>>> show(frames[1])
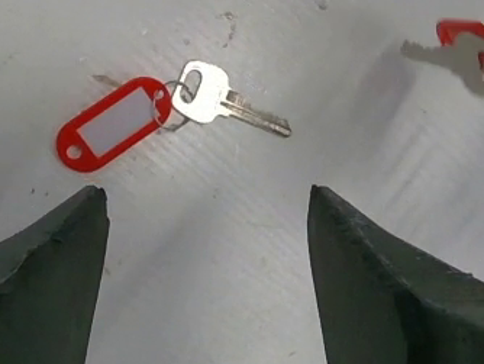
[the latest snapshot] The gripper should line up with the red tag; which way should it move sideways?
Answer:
right
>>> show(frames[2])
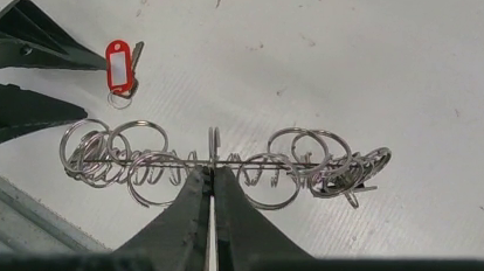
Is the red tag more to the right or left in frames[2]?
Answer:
left
